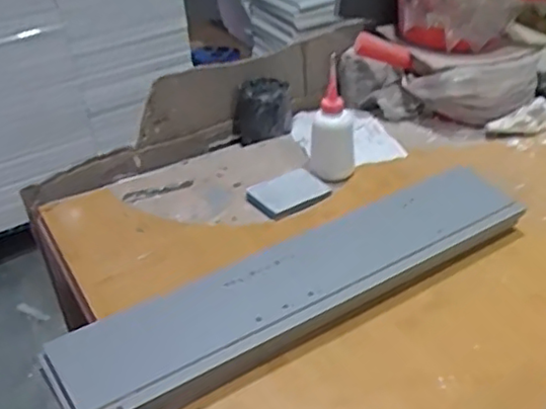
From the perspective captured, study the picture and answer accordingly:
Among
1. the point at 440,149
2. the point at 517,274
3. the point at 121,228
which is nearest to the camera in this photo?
the point at 517,274

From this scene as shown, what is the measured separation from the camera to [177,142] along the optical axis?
1.03 metres

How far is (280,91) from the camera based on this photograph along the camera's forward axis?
100.2 cm

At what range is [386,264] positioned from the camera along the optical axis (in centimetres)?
70.3

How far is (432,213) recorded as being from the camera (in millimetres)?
765

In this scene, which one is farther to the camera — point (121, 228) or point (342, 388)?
point (121, 228)

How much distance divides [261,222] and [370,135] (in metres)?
0.28

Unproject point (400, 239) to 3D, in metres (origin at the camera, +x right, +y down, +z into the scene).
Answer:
(0.147, 0.040, 0.731)

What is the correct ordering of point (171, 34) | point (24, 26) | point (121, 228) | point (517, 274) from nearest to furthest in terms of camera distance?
1. point (517, 274)
2. point (121, 228)
3. point (24, 26)
4. point (171, 34)

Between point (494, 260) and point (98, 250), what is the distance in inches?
18.71

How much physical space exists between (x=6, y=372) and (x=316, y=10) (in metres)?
1.70

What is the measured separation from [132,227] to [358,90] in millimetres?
482

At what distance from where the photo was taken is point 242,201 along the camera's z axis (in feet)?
2.90

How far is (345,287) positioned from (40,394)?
1193 mm

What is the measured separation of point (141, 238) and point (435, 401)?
1.323 feet

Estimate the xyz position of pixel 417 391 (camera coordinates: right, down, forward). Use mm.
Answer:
(140, 181, 608)

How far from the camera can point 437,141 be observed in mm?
1018

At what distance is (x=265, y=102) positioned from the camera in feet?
3.27

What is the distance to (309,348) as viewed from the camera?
66.6 cm

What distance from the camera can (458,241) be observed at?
734 millimetres

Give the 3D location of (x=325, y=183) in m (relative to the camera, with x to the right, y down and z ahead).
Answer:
(0.074, -0.029, 0.902)

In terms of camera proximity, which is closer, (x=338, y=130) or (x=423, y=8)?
(x=338, y=130)

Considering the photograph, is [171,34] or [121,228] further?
[171,34]
